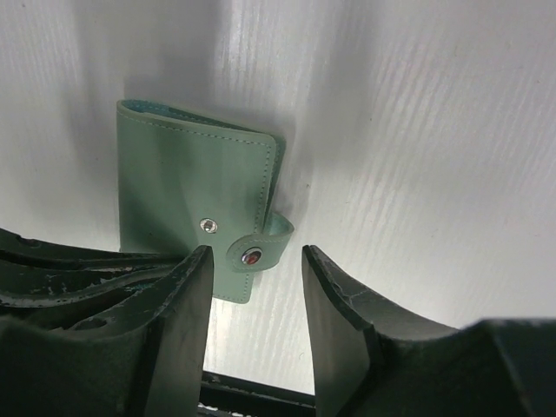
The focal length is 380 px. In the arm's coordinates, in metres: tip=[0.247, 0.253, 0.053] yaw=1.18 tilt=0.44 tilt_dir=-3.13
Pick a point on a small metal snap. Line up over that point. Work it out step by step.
Small metal snap: pixel (250, 256)
Going straight down, the gripper lands at: (270, 210)
Gap right in the image ≈ -0.008 m
Gap up in the image ≈ -0.024 m
Image right, in the arm's axes = (cos(yaw), sin(yaw)) = (cos(1.18), sin(1.18)) = (0.381, 0.925)
Image up, in the arm's axes = (-sin(yaw), cos(yaw)) = (-0.925, 0.381)
Move = gap right · image right + gap up · image up = -0.008 · (0.381, 0.925) + (-0.024) · (-0.925, 0.381) = (0.019, -0.017) m
New position = tip + move = (0.247, 0.253) + (0.019, -0.017) = (0.266, 0.236) m
Distance to move = √(0.019² + (-0.017)²) = 0.025 m
Lined up already (within 0.02 m)? 0.025 ≥ 0.02, so no
